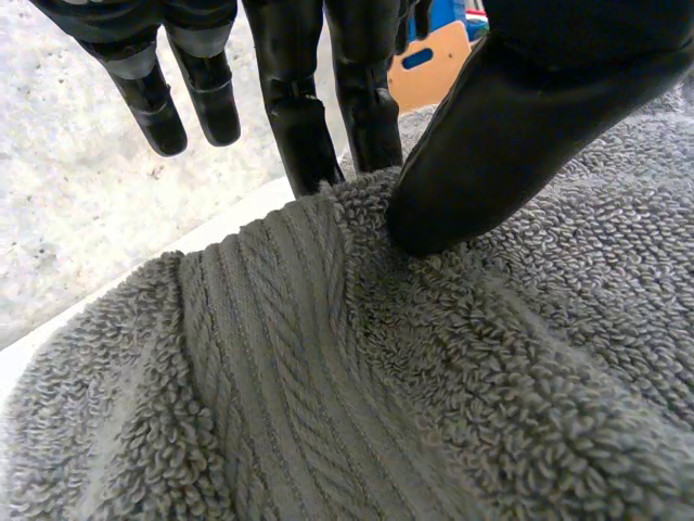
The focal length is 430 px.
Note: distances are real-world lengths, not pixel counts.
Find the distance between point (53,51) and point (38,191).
I get 0.196 m.
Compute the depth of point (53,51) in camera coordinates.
Roughly 0.564 m from the viewpoint.
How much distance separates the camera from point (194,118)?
That's 0.732 m.
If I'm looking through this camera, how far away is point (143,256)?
Depth: 0.632 m.
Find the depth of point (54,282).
Roughly 0.535 m.
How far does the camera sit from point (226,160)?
0.783 m.
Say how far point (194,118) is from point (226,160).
The distance is about 0.088 m.
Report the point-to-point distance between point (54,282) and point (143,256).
They're about 0.123 m apart.
